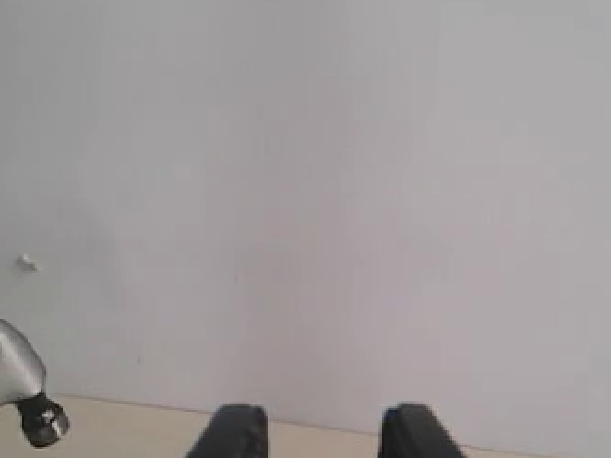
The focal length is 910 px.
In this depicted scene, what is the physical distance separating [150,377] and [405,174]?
0.973ft

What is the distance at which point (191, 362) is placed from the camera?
756mm

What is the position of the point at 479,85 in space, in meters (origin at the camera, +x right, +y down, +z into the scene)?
(0.113, -0.094, 0.592)

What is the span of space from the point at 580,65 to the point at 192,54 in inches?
10.48

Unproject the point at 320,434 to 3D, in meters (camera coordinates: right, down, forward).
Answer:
(0.012, 0.164, 0.726)

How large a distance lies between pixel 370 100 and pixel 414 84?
3.3 cm

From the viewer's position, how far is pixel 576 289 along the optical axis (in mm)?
625

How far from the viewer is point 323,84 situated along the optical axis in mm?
626

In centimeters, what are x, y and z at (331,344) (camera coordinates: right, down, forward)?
(2.0, 9.0, 70.6)

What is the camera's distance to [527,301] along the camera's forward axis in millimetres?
640

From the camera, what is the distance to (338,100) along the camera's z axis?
0.627m

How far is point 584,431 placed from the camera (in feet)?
2.186

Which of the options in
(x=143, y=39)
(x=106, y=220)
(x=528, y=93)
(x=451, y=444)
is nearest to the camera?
(x=451, y=444)

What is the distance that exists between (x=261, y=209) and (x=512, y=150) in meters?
0.191

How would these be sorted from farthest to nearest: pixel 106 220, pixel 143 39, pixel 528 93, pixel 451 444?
1. pixel 106 220
2. pixel 143 39
3. pixel 528 93
4. pixel 451 444

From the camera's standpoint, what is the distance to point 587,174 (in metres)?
0.592

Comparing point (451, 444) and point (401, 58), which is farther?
point (401, 58)

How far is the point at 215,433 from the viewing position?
10.5cm

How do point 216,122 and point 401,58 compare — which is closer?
point 401,58

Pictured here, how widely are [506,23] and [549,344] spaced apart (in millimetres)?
230

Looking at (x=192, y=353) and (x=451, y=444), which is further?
(x=192, y=353)

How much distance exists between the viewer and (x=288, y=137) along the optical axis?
650 millimetres

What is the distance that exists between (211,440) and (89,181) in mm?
640
